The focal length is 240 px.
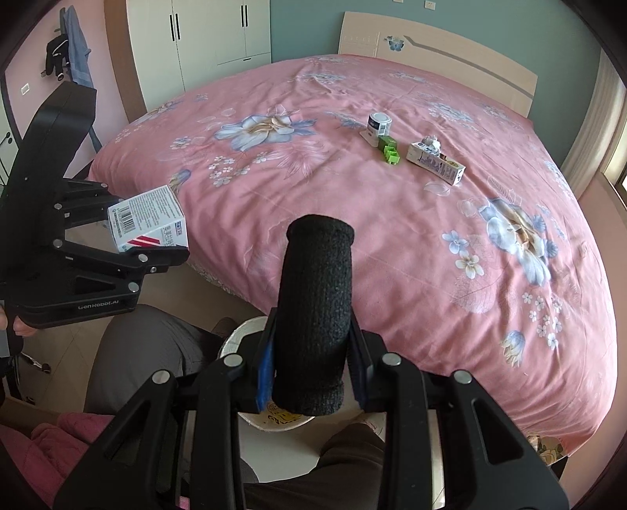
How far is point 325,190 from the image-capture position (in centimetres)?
36.7

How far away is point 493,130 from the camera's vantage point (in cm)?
71.2

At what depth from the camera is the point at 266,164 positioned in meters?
0.410

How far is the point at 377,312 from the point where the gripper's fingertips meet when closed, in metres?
0.183

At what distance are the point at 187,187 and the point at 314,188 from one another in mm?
229

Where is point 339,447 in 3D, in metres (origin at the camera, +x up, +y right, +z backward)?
(-0.376, 0.056, -0.362)

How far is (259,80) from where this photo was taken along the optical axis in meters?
0.867

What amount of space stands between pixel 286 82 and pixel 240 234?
849 mm

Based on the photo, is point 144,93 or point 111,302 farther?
point 144,93

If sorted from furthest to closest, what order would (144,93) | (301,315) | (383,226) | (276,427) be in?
(144,93) > (276,427) > (383,226) > (301,315)

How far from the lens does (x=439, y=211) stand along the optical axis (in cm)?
35.0

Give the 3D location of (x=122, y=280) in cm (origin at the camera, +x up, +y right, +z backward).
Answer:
(-1.3, -10.8, -10.6)

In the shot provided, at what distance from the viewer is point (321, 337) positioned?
0.090 metres

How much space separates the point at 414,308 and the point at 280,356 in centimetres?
23.0

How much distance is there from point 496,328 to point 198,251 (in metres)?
0.491

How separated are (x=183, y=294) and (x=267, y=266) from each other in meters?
0.694

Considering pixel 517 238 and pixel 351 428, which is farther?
pixel 351 428

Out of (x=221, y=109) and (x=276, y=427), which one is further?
(x=221, y=109)

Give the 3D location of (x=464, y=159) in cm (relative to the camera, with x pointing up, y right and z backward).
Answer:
(24.6, 38.7, -47.9)

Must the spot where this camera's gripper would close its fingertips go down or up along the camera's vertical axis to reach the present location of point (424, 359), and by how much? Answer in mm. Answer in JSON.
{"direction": "down", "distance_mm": 96}

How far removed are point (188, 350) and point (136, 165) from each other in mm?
442

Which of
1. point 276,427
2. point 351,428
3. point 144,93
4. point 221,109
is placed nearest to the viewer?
point 276,427

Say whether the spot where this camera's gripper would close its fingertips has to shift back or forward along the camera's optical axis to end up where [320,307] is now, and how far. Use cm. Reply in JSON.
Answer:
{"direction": "back", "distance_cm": 3.6}

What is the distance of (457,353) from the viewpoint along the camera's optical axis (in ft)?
0.808

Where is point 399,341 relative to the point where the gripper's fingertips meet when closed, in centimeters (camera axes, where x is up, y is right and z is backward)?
(-7.1, 11.2, -15.0)

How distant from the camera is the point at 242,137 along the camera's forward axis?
0.481 metres

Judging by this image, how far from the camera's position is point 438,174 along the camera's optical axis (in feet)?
1.363
